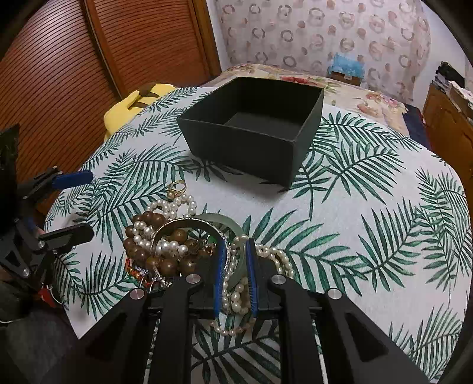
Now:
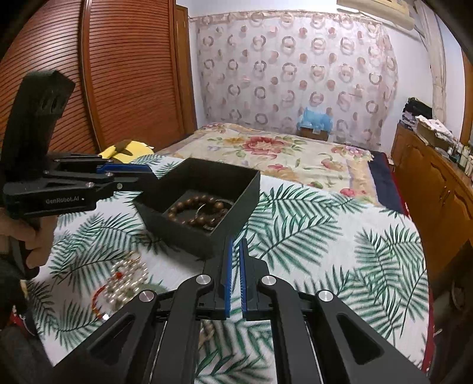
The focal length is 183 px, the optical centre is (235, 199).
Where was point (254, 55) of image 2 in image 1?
[277, 0]
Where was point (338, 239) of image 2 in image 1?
[403, 172]
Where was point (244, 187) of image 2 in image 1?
[305, 106]
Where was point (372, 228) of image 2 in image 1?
[428, 170]
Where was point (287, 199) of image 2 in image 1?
[348, 126]
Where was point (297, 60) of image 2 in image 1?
[324, 5]
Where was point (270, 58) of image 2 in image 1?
[295, 2]
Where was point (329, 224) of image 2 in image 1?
[392, 156]
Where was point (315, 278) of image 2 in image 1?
[389, 208]
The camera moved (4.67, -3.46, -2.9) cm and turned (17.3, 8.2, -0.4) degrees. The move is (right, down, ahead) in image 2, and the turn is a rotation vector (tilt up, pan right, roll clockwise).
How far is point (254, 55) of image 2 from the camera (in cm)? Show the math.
Match in image 1: (277, 0)
Lens distortion: too large to triangulate
Depth: about 153.5 cm
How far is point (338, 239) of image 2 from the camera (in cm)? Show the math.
Match in image 1: (403, 172)
Lens distortion: too large to triangulate
Depth: about 21.1 cm
